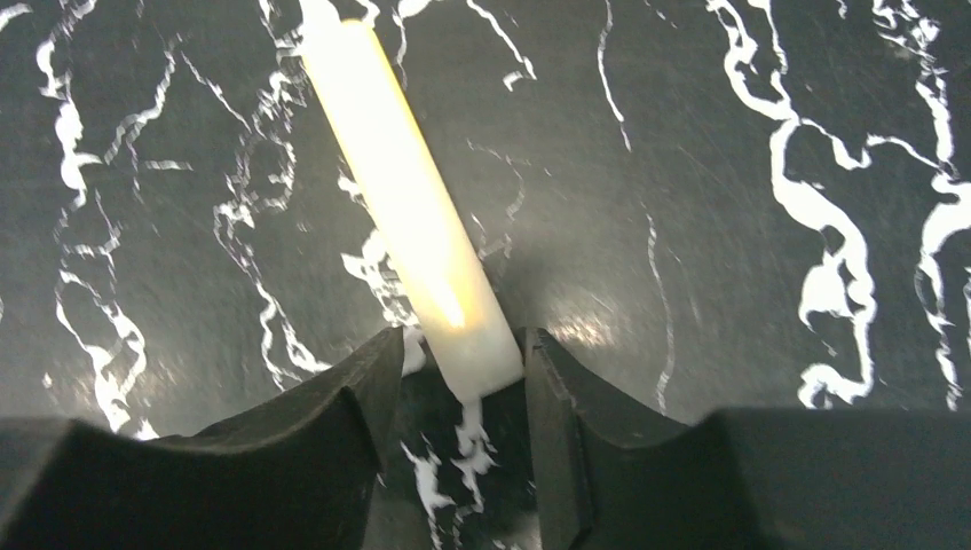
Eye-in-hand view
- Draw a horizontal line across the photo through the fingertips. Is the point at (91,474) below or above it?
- below
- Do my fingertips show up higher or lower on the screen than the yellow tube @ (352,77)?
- lower
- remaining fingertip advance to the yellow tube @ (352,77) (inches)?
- 2.4 inches
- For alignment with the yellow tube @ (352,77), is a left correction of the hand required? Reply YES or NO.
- YES
